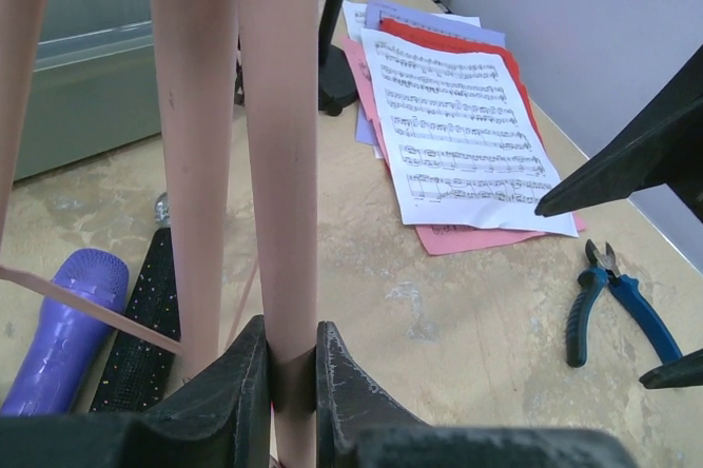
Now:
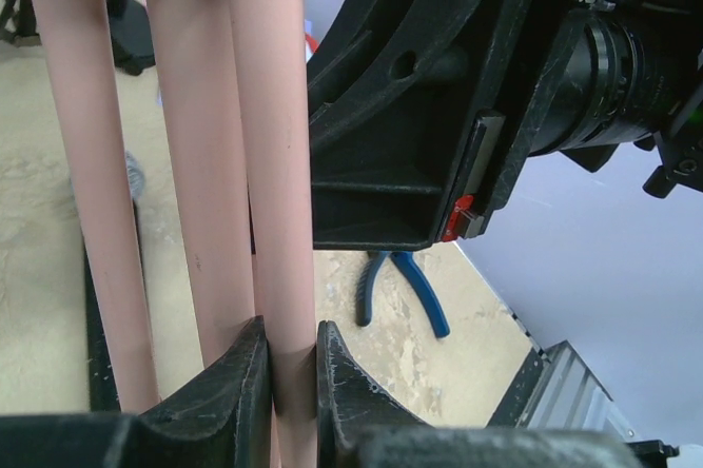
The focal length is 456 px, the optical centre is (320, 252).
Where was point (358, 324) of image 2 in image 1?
[570, 364]
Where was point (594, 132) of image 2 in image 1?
moved
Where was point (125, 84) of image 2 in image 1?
[327, 125]
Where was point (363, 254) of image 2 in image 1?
[573, 283]
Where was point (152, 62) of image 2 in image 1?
[348, 101]
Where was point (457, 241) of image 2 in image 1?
[695, 262]
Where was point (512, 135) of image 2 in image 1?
moved
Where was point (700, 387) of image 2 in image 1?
out of view
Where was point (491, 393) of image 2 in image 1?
out of view
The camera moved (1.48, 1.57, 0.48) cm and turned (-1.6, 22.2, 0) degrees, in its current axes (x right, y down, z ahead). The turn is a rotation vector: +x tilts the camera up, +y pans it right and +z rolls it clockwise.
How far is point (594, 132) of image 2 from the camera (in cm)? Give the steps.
In image 1: it moved, so can't triangulate
Estimated depth ≈ 18.3 cm
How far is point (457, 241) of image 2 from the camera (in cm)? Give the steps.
In image 1: (695, 262)
Lens distortion: small
With the camera's turn undone = (695, 262) rotated by (1.6, -22.2, 0) degrees = (461, 248)
Disparity in y = 248 - 241 = 7 px, too small to triangulate
Estimated depth ≈ 67.6 cm
